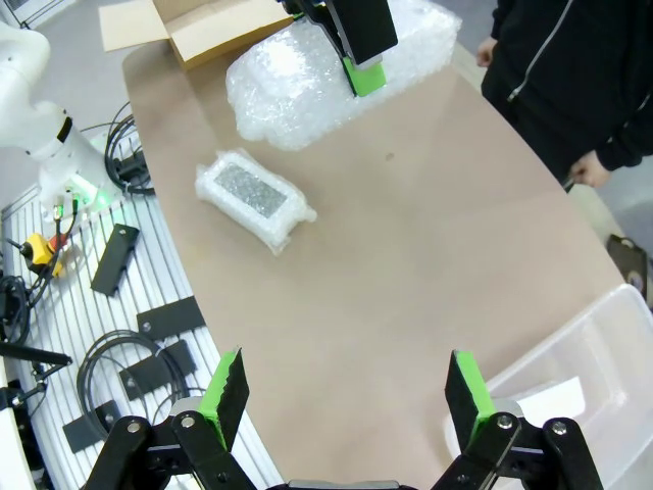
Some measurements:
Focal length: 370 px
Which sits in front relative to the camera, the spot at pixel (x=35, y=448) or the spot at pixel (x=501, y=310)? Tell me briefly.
The spot at pixel (x=501, y=310) sits closer.
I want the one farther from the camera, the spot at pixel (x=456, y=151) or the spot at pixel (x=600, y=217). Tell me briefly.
Farther: the spot at pixel (x=600, y=217)
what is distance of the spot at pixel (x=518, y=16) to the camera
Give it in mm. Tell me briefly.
Estimated at 534 millimeters.
